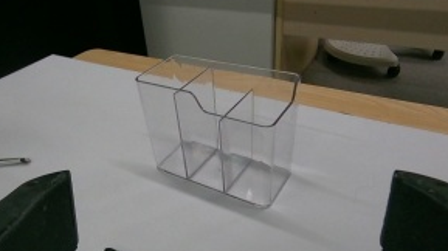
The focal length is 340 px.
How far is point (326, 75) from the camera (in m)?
1.765
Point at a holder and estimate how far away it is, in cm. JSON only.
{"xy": [219, 132], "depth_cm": 26.6}
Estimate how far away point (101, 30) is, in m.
1.620
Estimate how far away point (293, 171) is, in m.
0.327
